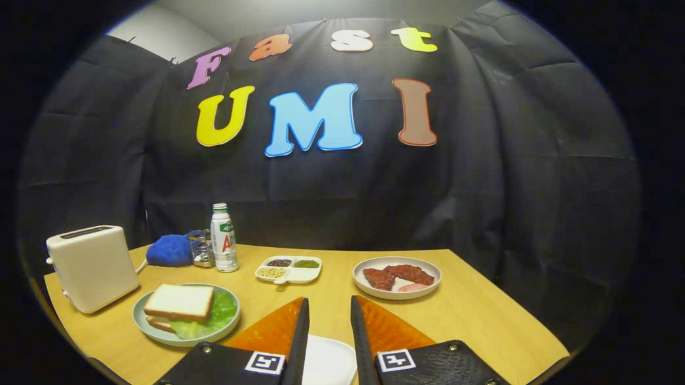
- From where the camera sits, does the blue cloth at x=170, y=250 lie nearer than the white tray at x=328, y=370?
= no
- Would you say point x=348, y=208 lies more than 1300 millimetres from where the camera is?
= no
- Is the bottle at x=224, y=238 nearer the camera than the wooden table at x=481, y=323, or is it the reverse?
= wooden table
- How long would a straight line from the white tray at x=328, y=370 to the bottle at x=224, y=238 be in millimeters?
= 445
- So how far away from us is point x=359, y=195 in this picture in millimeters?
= 713
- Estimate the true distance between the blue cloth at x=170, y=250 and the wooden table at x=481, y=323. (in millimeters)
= 793
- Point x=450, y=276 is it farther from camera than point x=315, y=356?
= yes
